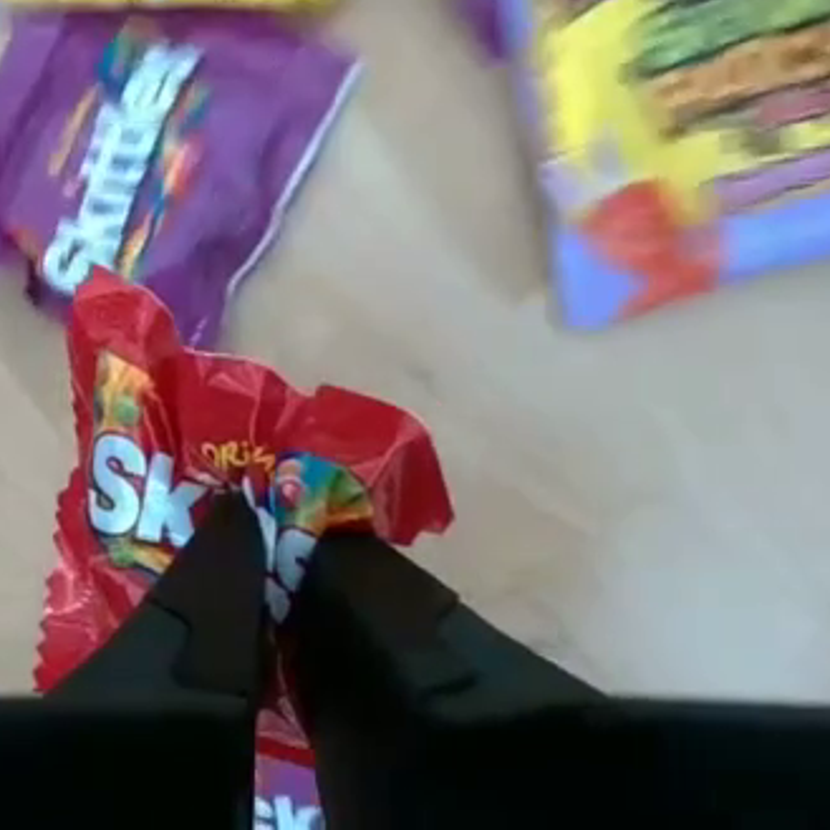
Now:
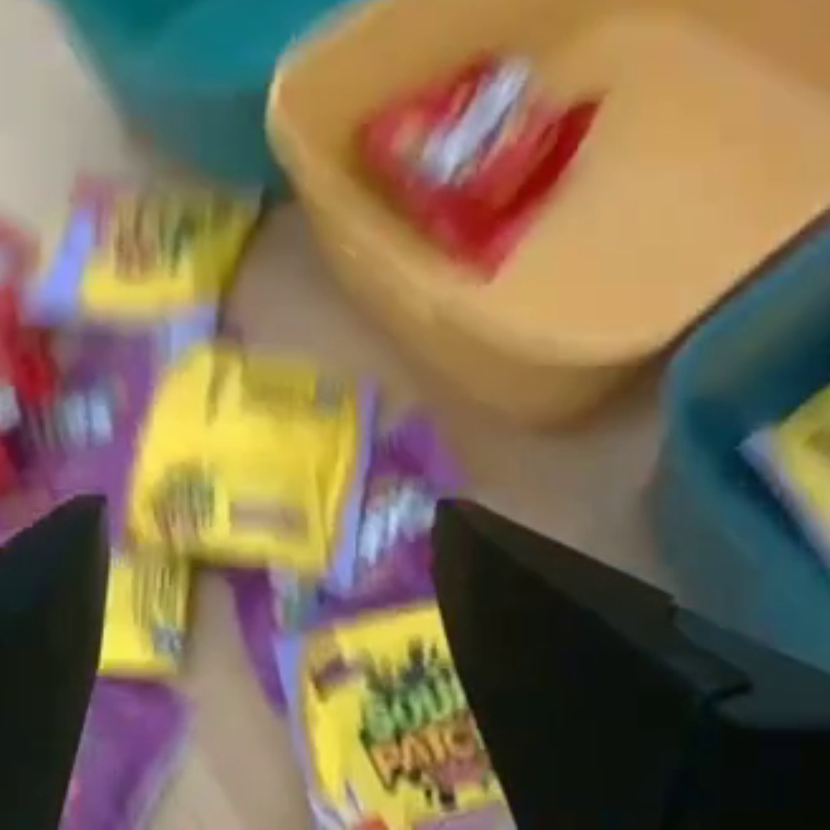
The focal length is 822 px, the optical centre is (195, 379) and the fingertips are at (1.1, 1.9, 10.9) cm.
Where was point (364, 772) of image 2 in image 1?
[626, 120]
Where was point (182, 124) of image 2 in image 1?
out of view
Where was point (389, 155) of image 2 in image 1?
out of view
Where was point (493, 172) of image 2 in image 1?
out of view
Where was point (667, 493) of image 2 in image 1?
out of view
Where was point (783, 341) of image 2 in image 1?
out of view
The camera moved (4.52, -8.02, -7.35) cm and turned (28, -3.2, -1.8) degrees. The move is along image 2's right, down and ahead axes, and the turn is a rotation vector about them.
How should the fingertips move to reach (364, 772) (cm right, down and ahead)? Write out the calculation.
In image 1: (626, 120)
Lens distortion: small
With the camera's turn undone = (626, 120) rotated by (-28, 3.2, 1.8) degrees = (676, 545)
Disparity in x = 676 - 364 = 312 px
Pixels from centre = 676 - 195 = 481 px
Depth = (focal length × move right - pixels from centre × move ahead) / disparity = (822 × 4.52 - 481 × (-7.35)) / 312 = (3715.44 - (-3535.35)) / 312 = 7250.79 / 312 = 23.2 cm
Right of the camera = (x - centre x) × depth / focal length = (364 - 195) × 23.2 / 822 = 4.8 cm
Down from the camera = (y - centre y) × depth / focal length = (772 - 379) × 23.2 / 822 = 11.1 cm
From the fingertips = (right, down, depth) - fingertips = (4.8, 11.1, 23.2) - (1.1, 1.9, 10.9) = (3.7, 9.2, 12.3) cm
Is that point where the fingertips would close? no
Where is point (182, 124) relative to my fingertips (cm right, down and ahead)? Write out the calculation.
In image 1: out of view, so can't triangulate
Estimated depth ≈ 31.2 cm
Right of the camera = (x - centre x) × depth / focal length = (182 - 195) × 31.2 / 822 = -0.5 cm
Down from the camera = (y - centre y) × depth / focal length = (124 - 379) × 31.2 / 822 = -9.7 cm
From the fingertips = (right, down, depth) - fingertips = (-0.5, -9.7, 31.2) - (1.1, 1.9, 10.9) = (-1.6, -11.6, 20.3) cm
Is that point where the fingertips would close? no
